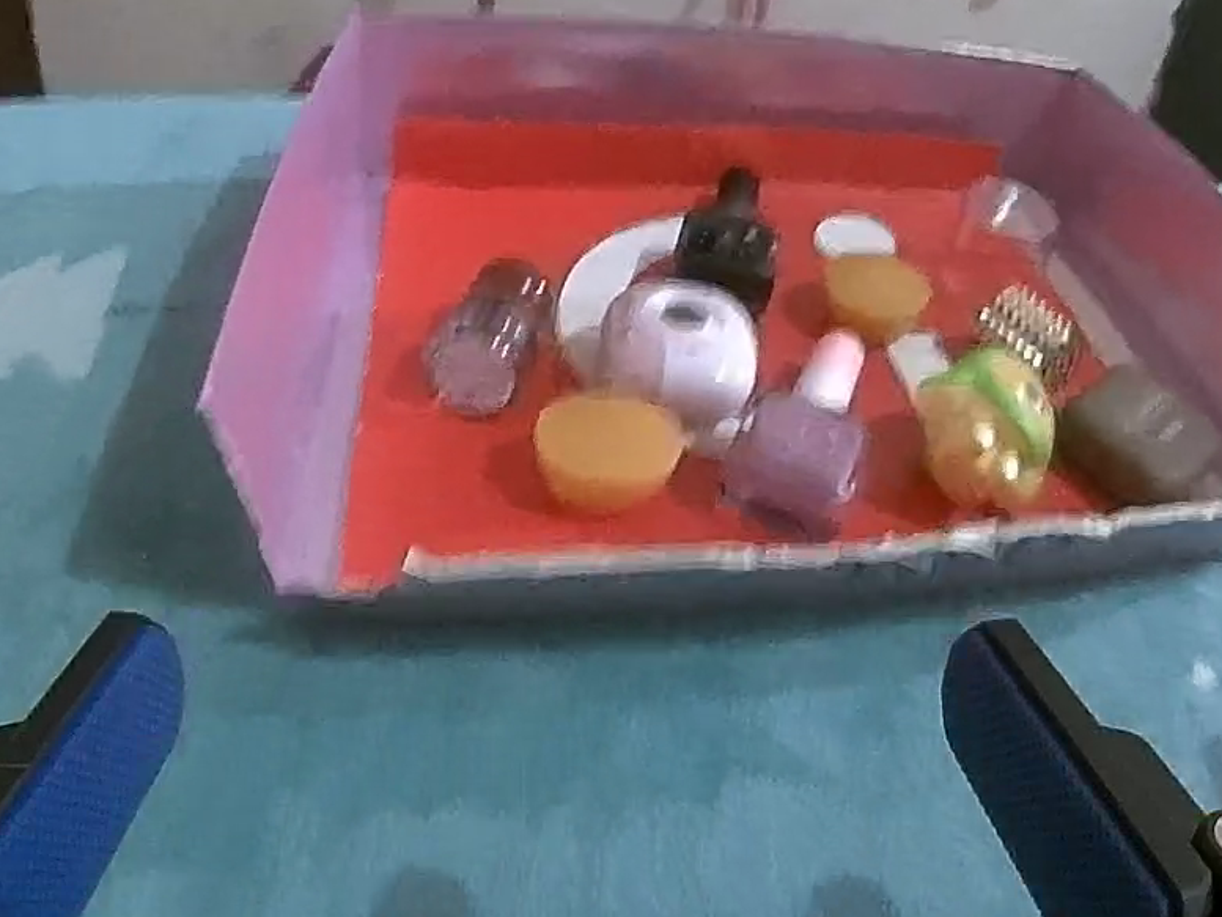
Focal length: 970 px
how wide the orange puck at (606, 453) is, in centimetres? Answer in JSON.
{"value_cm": 3.6}
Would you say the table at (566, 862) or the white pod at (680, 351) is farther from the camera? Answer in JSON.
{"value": "white pod"}
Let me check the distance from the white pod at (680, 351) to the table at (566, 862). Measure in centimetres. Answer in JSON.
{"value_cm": 13.9}
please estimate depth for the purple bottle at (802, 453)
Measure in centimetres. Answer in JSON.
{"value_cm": 24.0}
